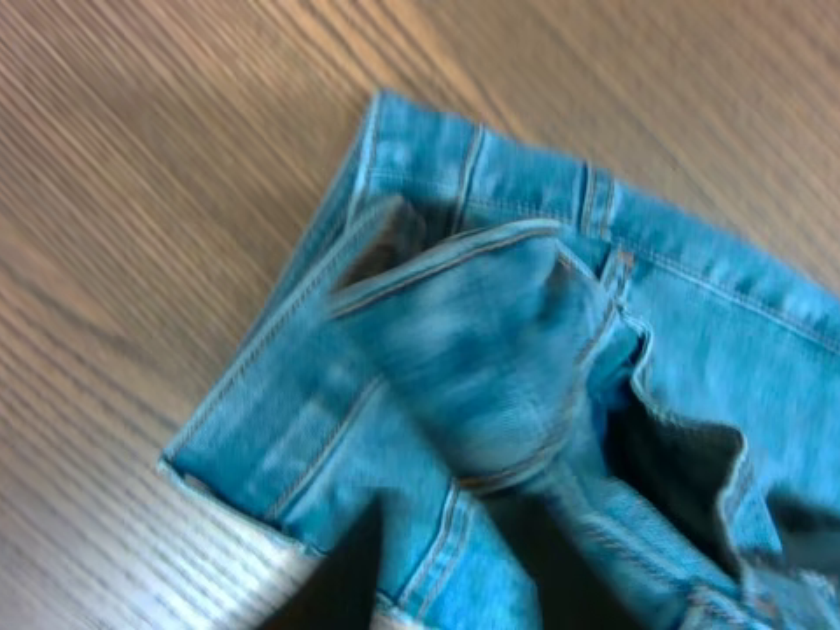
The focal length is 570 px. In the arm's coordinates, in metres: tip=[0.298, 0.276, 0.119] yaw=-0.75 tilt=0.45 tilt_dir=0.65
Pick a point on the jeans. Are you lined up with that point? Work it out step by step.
Jeans: at (524, 340)
Going straight down, the gripper lands at: (435, 410)
Offset right in the image ≈ 0.031 m
Offset up in the image ≈ 0.024 m
Image right, in the arm's axes = (cos(yaw), sin(yaw)) = (cos(-0.75), sin(-0.75)) = (0.732, -0.682)
Image up, in the arm's axes = (-sin(yaw), cos(yaw)) = (0.682, 0.732)
Move = offset right × image right + offset up × image up = 0.031 × (0.732, -0.682) + 0.024 × (0.682, 0.732) = (0.039, -0.004) m
Goal = tip + move = (0.298, 0.276) + (0.039, -0.004) = (0.337, 0.272) m
Length of the move = √(0.039² + (-0.004)²) = 0.039 m
Lined up (within 0.02 m)? 0.039 ≥ 0.02, so no
